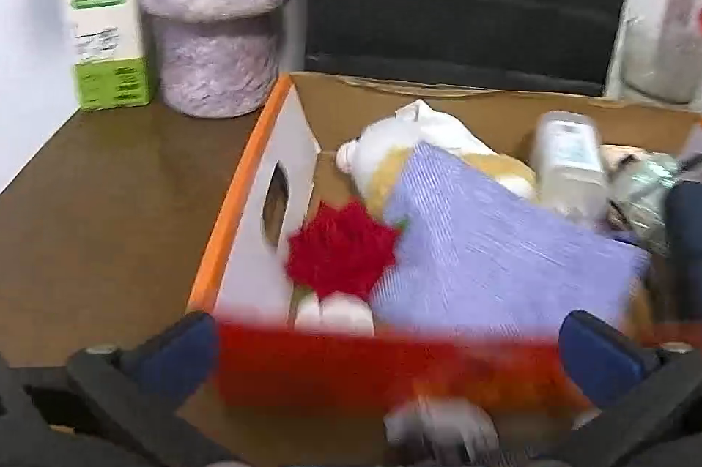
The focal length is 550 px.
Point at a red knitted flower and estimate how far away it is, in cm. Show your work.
Location: (342, 252)
Edge pixels: (314, 293), (366, 211)
Span in pixels = √((366 − 314)² + (293 − 211)²) = 97 px
True span ≈ 5.1 cm
Depth = focal length × true span / span in pixels = 550 × 5.1 / 97 = 28.9 cm
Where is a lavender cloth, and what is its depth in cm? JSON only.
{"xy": [498, 256], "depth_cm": 26.9}
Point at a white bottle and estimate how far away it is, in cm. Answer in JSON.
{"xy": [571, 161], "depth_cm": 31.0}
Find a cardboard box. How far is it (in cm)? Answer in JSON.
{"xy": [264, 176], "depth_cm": 28.7}
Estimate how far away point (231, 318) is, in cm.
18.9
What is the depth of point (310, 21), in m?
0.414
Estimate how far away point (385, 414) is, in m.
0.227
